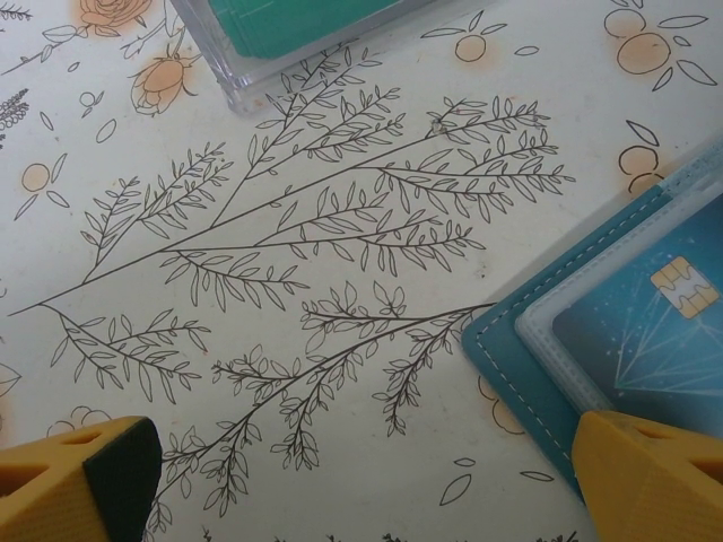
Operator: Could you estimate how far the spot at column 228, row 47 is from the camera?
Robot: 116 mm.
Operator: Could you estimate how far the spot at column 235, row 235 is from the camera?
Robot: 120 mm.
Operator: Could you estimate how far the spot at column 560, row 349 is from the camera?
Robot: 95 mm.
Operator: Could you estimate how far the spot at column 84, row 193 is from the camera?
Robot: 130 mm.
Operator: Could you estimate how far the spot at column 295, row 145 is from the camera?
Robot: 122 mm.
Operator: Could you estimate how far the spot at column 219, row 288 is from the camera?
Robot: 118 mm.
